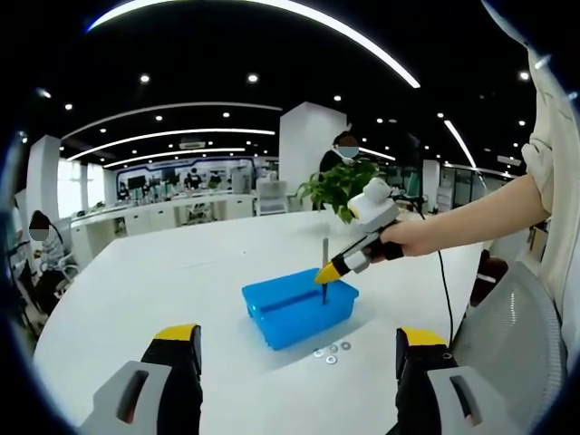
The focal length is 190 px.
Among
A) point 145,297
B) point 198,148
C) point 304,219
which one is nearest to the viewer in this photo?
point 145,297

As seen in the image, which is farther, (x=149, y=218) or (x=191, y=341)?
(x=149, y=218)

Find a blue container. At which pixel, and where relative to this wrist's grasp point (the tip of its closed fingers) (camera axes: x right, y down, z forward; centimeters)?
(299, 307), offset (-0.5, 7.4, 22.5)

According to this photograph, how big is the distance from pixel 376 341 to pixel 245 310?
239 millimetres

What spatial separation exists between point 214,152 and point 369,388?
5.55 meters

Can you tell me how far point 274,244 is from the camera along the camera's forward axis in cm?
70.1

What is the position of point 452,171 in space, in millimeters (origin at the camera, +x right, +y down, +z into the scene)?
(4644, -1976, 4207)

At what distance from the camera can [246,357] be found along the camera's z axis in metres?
0.22

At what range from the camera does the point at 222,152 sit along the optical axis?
4576 millimetres

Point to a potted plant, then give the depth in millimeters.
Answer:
(341, 187), 713 millimeters

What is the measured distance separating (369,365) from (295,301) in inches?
7.50

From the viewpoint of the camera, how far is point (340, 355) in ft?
0.75

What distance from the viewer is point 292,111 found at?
10.576ft

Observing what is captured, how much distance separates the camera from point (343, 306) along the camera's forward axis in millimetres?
292

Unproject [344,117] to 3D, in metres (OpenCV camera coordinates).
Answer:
(0.903, -2.420, 3.263)

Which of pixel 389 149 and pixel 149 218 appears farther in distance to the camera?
pixel 389 149

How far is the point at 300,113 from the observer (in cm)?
303.0

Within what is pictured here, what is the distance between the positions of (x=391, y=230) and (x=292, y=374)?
25.2 centimetres

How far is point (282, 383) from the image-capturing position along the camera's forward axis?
18.4cm
